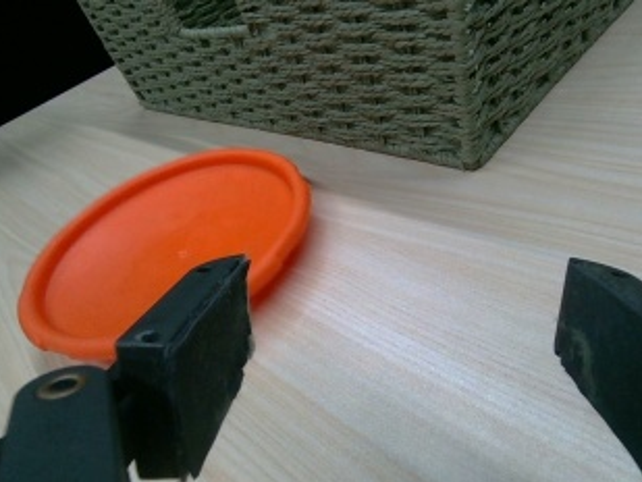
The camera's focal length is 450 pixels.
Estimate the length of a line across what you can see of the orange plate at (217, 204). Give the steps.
Actual size ≈ 14.6 cm
Opposite edges: (19, 315), (305, 186)
Size in pixels = √((305 - 19)² + (315 - 186)²) = 314 px
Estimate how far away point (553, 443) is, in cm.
12.8
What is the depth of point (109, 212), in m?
0.27
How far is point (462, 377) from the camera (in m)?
0.15
